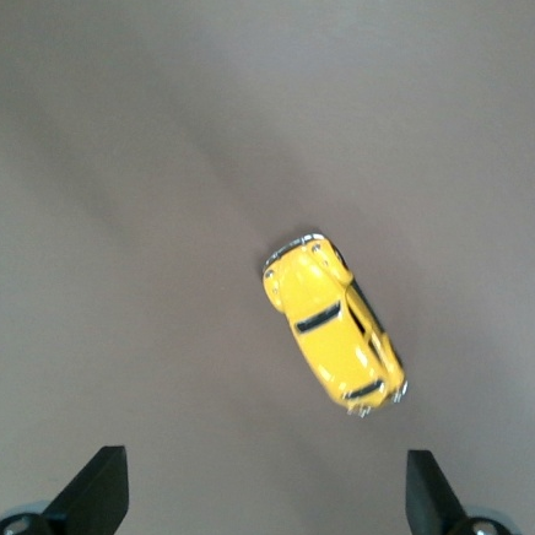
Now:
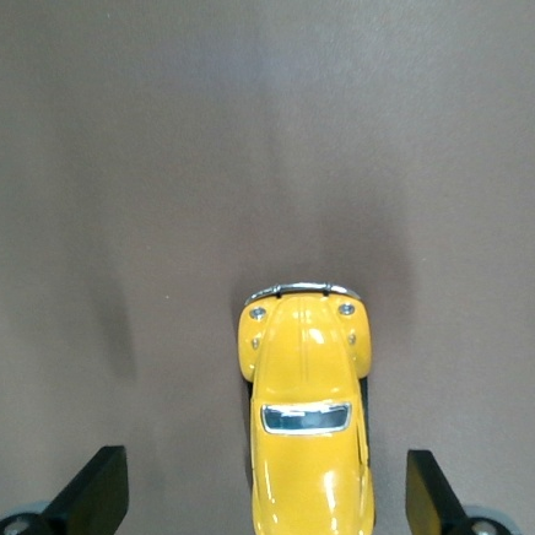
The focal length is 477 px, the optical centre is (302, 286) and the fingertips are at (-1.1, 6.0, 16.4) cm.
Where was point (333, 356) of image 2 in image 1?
[318, 277]
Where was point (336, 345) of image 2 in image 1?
[318, 270]
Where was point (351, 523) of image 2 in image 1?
[380, 368]
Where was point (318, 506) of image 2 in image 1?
[353, 364]
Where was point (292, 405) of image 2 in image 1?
[308, 315]
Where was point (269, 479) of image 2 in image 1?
[317, 360]
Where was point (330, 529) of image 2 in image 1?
[370, 376]
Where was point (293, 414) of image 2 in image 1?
[310, 319]
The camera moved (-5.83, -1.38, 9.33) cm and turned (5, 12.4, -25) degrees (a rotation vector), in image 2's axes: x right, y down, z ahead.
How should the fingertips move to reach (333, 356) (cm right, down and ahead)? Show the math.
Match in image 1: (318, 277)
Lens distortion: small
Corrected for the turn = (318, 277) rotated by (-5, -12.4, 25) degrees = (210, 303)
Parallax in x = 210 - 333 = -123 px
Pixels from centre = 210 - 302 = -92 px
Depth = (focal length * move right - pixels from centre * move ahead) / parallax = (477 * (-5.83) - (-92) * 9.33) / (-123) = (-2780.91 - (-858.36)) / (-123) = -1922.55 / (-123) = 15.6 cm
Right of the camera = (x - centre x) * depth / focal length = (333 - 302) * 15.6 / 477 = 1.0 cm
Down from the camera = (y - centre y) * depth / focal length = (356 - 286) * 15.6 / 477 = 2.3 cm
Offset = (right, down, depth) - fingertips = (1.0, 2.3, 15.6) - (-1.1, 6.0, 16.4) = (2.1, -3.7, -0.8) cm
Is that point where the fingertips would close? no
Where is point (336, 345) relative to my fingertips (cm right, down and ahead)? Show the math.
Match in image 1: (318, 270)
Lens distortion: small
Corrected for the turn = (318, 270) rotated by (-5, -12.4, 25) degrees = (213, 296)
Parallax in x = 213 - 336 = -123 px
Pixels from centre = 213 - 302 = -89 px
Depth = (focal length * move right - pixels from centre * move ahead) / parallax = (477 * (-5.83) - (-89) * 9.33) / (-123) = (-2780.91 - (-830.37)) / (-123) = -1950.54 / (-123) = 15.9 cm
Right of the camera = (x - centre x) * depth / focal length = (336 - 302) * 15.9 / 477 = 1.1 cm
Down from the camera = (y - centre y) * depth / focal length = (345 - 286) * 15.9 / 477 = 2.0 cm
Offset = (right, down, depth) - fingertips = (1.1, 2.0, 15.9) - (-1.1, 6.0, 16.4) = (2.2, -4.0, -0.5) cm
Is that point where the fingertips would close? no
